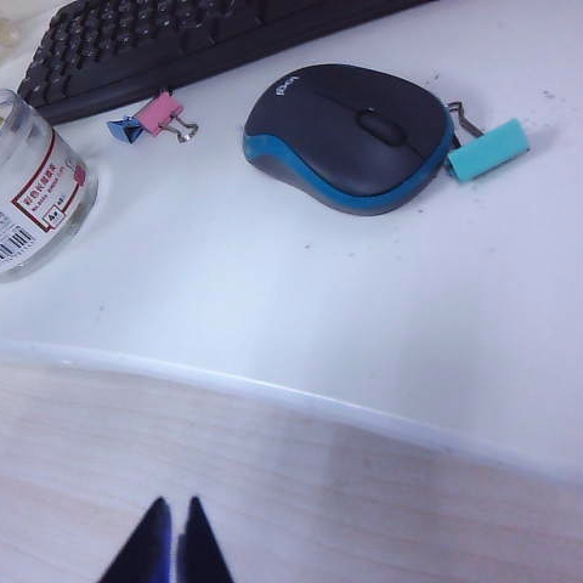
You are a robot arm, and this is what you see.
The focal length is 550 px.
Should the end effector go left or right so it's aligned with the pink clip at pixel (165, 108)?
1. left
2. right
1. left
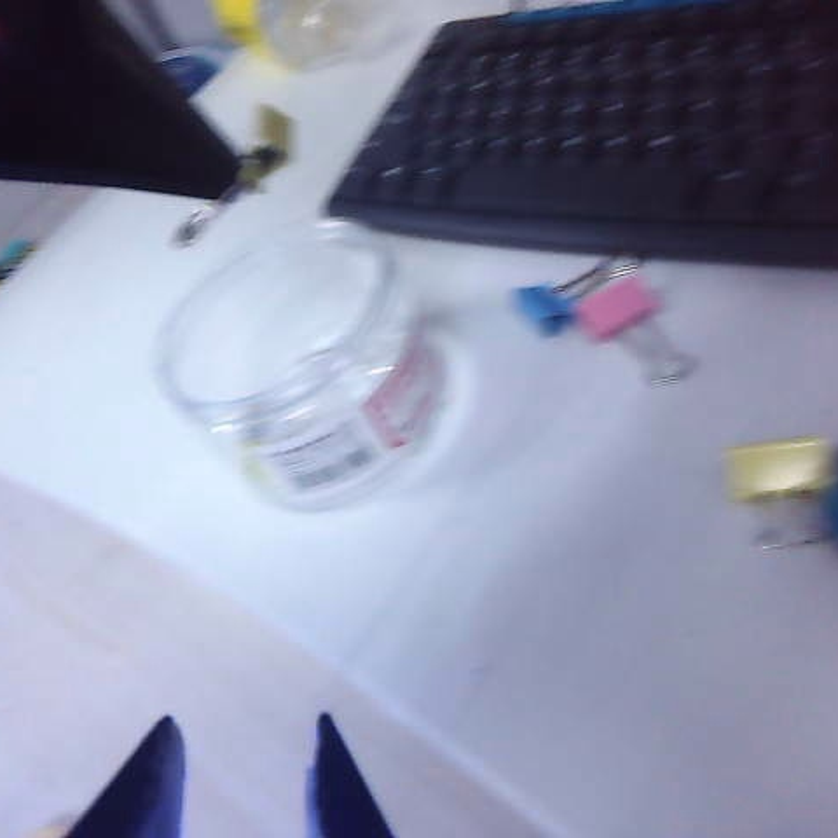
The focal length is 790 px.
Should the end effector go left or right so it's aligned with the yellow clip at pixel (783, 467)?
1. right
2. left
1. right
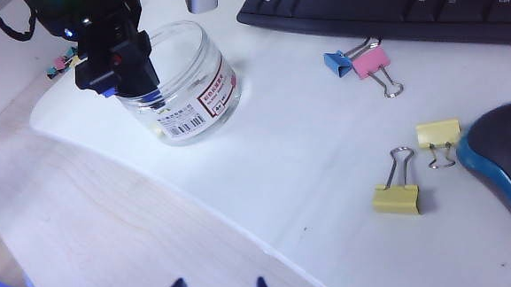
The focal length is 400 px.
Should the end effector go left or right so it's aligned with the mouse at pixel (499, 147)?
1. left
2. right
2. right
